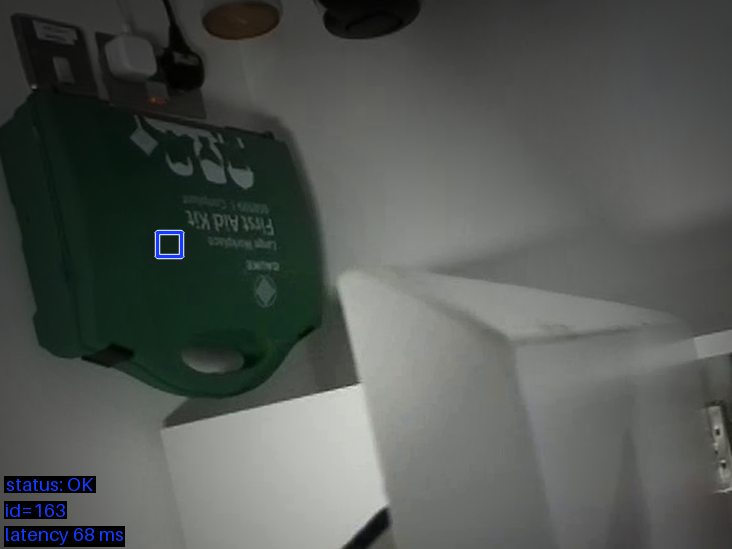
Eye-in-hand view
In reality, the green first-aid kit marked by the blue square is 35.8 cm wide.
